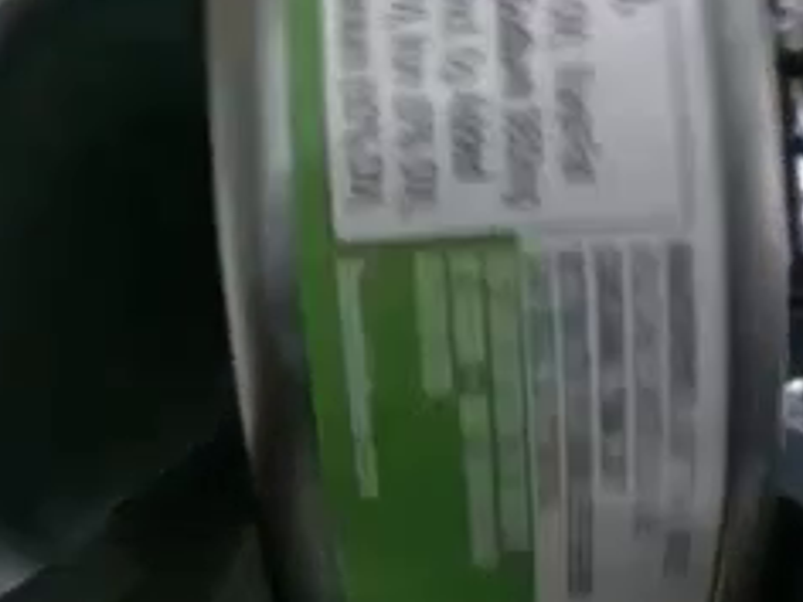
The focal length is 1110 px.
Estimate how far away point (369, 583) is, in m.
0.074
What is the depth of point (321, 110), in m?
0.067
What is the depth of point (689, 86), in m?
0.067
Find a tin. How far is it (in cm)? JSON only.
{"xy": [495, 96], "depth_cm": 6.7}
